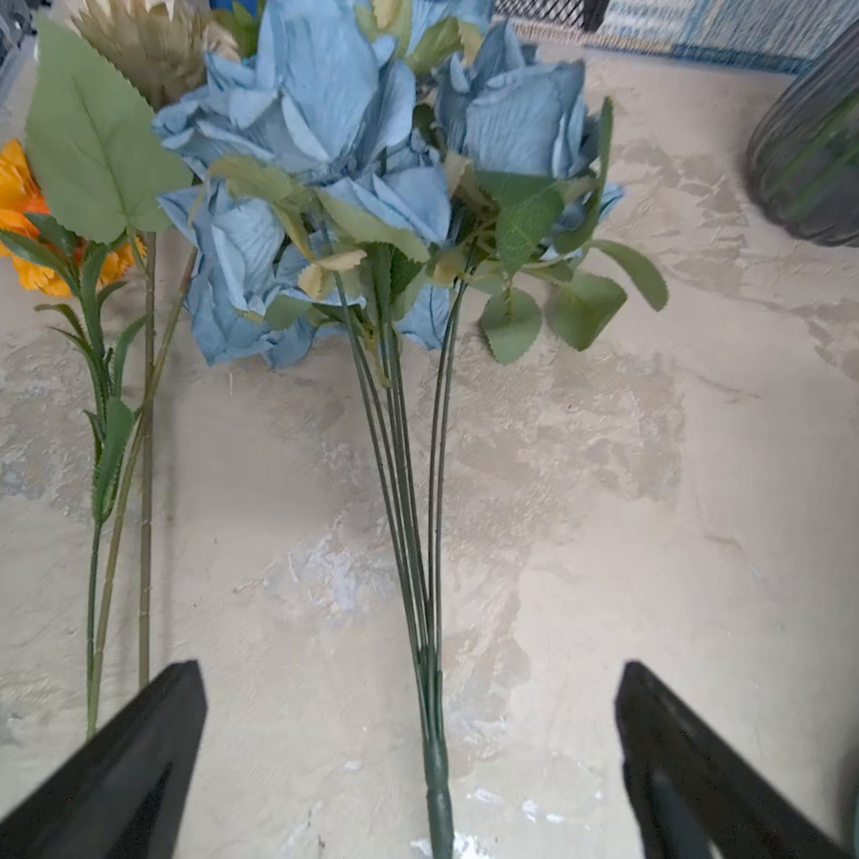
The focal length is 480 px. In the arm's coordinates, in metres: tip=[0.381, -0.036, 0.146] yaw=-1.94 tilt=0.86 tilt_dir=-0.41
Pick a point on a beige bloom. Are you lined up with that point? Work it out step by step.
Beige bloom: at (154, 36)
Going straight down, the gripper lands at: (386, 656)
Error right in the picture ≈ -0.126 m
Error up in the picture ≈ 0.281 m
Picture right, in the arm's axes = (cos(yaw), sin(yaw)) = (cos(-1.94), sin(-1.94)) = (-0.361, -0.933)
Picture up, in the arm's axes = (-sin(yaw), cos(yaw)) = (0.933, -0.361)
Move = error right * picture right + error up * picture up = -0.126 * (-0.361, -0.933) + 0.281 * (0.933, -0.361) = (0.308, 0.016) m
New position = tip + move = (0.381, -0.036) + (0.308, 0.016) = (0.689, -0.020) m
Length of the move = sqrt(0.308^2 + 0.016^2) = 0.308 m
Lined up (within 0.02 m)? 0.308 >= 0.02, so no
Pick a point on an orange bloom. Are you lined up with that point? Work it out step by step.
Orange bloom: at (4, 201)
Going straight down, the gripper lands at: (386, 656)
Error right in the picture ≈ -0.186 m
Error up in the picture ≈ 0.189 m
Picture right, in the arm's axes = (cos(yaw), sin(yaw)) = (cos(-1.94), sin(-1.94)) = (-0.361, -0.933)
Picture up, in the arm's axes = (-sin(yaw), cos(yaw)) = (0.933, -0.361)
Move = error right * picture right + error up * picture up = -0.186 * (-0.361, -0.933) + 0.189 * (0.933, -0.361) = (0.243, 0.105) m
New position = tip + move = (0.381, -0.036) + (0.243, 0.105) = (0.624, 0.069) m
Length of the move = sqrt(0.243^2 + 0.105^2) = 0.265 m
Lined up (within 0.02 m)? 0.265 >= 0.02, so no
